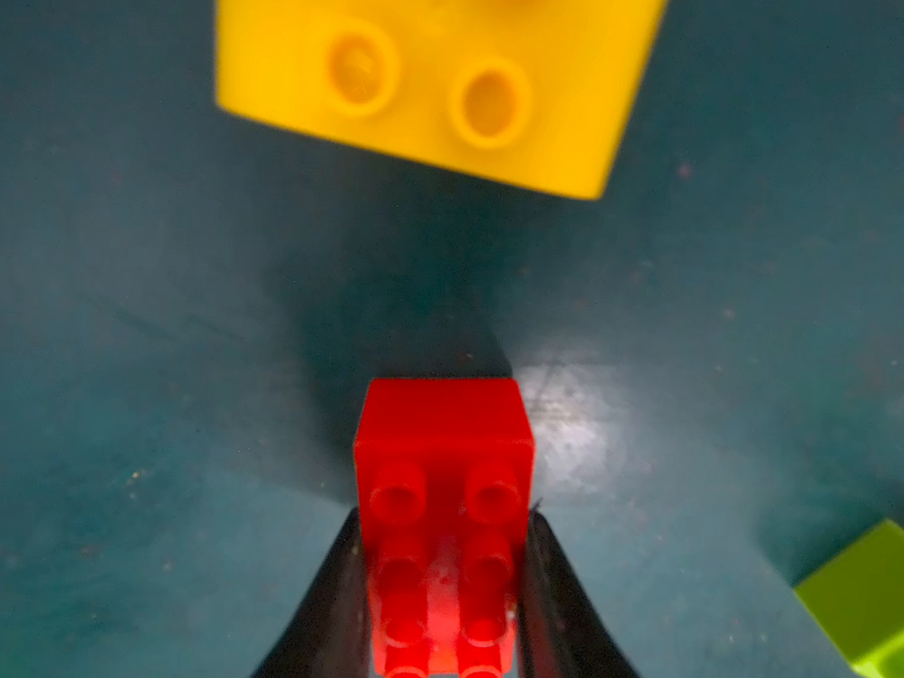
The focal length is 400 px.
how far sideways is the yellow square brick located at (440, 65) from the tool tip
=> 1 mm left.
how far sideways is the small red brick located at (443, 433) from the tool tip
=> 1 mm left.
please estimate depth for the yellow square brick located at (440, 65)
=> 47 mm.
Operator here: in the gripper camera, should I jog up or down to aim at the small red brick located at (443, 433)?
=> Up.
